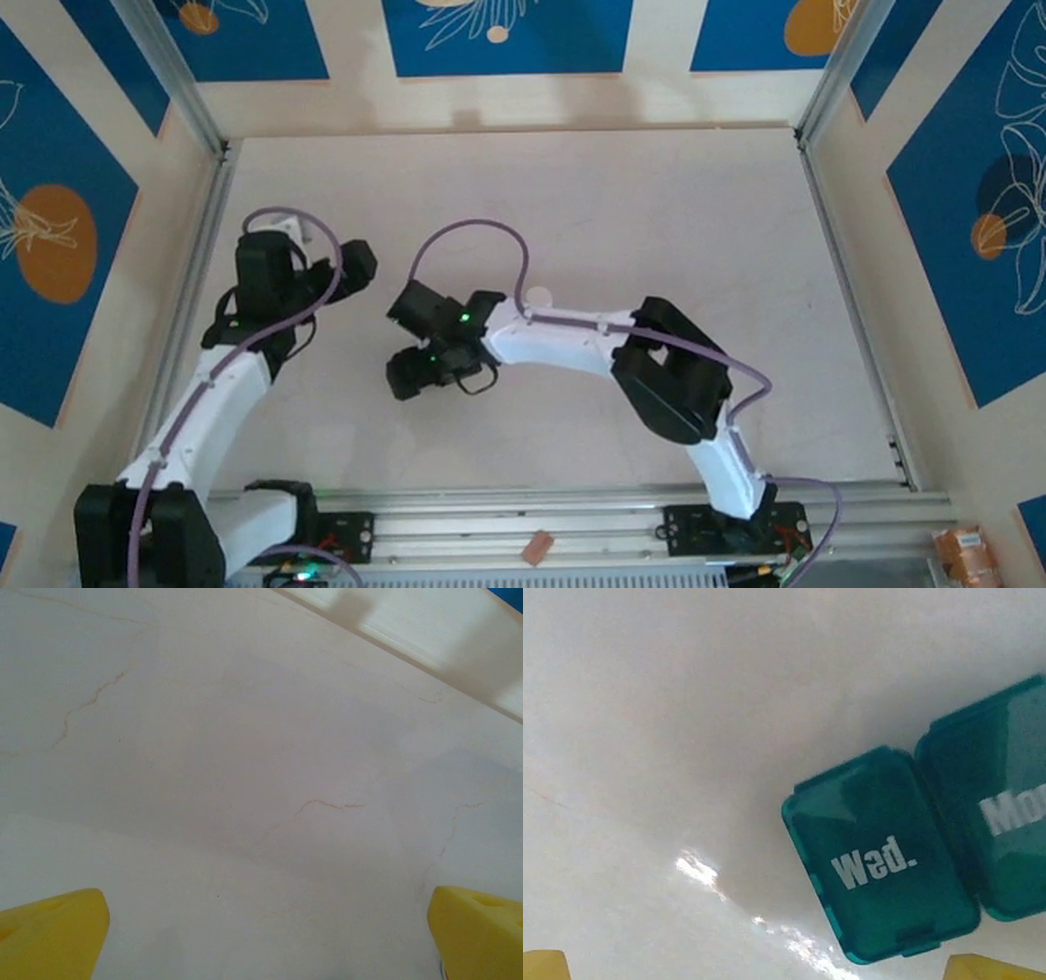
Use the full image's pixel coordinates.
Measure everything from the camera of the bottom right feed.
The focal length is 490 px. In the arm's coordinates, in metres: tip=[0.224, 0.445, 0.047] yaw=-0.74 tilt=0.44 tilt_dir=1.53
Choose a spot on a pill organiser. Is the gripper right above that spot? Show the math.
Pill organiser: pixel (965, 844)
Where the gripper would land: (794, 912)
Gap right in the image ≈ 0.037 m
Gap up in the image ≈ 0.026 m
Image right, in the arm's axes = (cos(yaw), sin(yaw)) = (cos(-0.74), sin(-0.74)) = (0.738, -0.674)
Image up, in the arm's axes = (-sin(yaw), cos(yaw)) = (0.674, 0.738)
Move = gap right × image right + gap up × image up = 0.037 × (0.738, -0.674) + 0.026 × (0.674, 0.738) = (0.045, -0.006) m
Goal = tip + move = (0.224, 0.445) + (0.045, -0.006) = (0.269, 0.439) m
Distance to move = √(0.045² + (-0.006)²) = 0.045 m
Lined up (within 0.02 m)? 0.045 ≥ 0.02, so no
